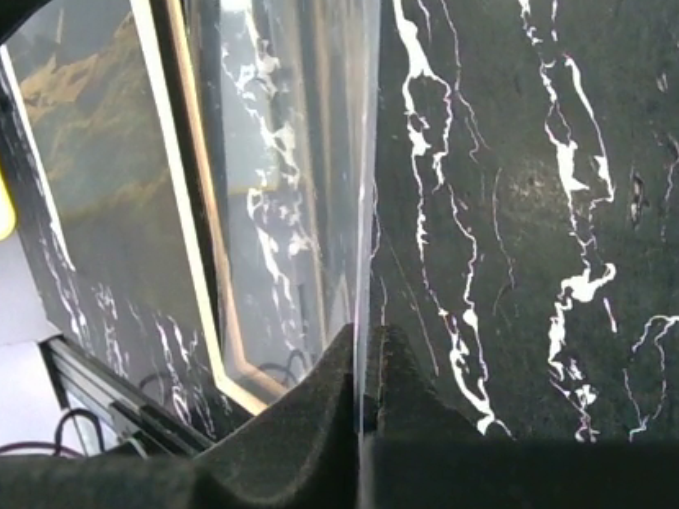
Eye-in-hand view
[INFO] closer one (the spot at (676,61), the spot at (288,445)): the spot at (288,445)
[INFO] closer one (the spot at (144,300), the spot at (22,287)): the spot at (144,300)
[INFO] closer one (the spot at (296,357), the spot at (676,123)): the spot at (676,123)
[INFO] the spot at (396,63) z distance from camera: 25.6 centimetres
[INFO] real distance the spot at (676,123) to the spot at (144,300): 45.9 centimetres
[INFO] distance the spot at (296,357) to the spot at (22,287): 63.5 centimetres
